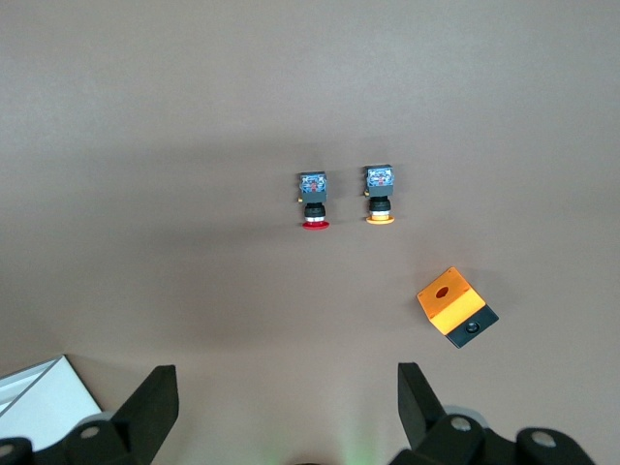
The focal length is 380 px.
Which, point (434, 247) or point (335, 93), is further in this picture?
point (434, 247)

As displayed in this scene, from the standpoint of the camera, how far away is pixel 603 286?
1.850 ft

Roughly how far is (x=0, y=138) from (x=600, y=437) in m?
1.066

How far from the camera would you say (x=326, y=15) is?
45.5cm

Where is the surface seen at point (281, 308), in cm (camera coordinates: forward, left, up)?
(58.9, 4.8, -11.7)

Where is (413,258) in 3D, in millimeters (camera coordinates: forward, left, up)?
(556, -150, -36)

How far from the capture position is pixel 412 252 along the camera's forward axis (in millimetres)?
554

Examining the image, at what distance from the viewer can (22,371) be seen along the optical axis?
0.626 m

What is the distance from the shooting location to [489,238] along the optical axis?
54.4 cm

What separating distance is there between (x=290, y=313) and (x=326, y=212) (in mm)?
174

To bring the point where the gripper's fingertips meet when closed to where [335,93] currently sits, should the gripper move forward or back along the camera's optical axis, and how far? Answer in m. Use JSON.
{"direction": "forward", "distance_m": 0.321}

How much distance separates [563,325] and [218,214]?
22.13 inches

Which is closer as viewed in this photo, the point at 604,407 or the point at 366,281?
the point at 366,281

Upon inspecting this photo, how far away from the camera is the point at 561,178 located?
514mm

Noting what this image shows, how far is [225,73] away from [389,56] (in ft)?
0.690

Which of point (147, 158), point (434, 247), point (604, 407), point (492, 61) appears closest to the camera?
point (492, 61)

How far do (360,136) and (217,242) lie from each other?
10.08 inches

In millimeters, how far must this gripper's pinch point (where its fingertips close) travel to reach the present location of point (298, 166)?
384

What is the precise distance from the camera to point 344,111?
492 mm

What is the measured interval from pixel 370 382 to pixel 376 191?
0.334 meters

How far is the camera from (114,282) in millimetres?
579

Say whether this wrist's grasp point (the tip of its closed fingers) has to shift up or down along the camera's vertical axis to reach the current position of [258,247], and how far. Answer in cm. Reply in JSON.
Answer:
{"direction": "up", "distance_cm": 4.0}

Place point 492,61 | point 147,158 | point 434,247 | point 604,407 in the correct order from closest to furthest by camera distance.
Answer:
point 492,61 < point 147,158 < point 434,247 < point 604,407

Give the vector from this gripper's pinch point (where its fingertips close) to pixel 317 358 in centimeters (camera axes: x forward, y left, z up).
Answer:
(45.4, -1.9, -14.6)

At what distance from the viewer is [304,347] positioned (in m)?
0.610

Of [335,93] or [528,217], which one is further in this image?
[528,217]

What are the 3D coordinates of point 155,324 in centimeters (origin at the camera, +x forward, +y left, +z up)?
(60.1, 25.3, -14.5)
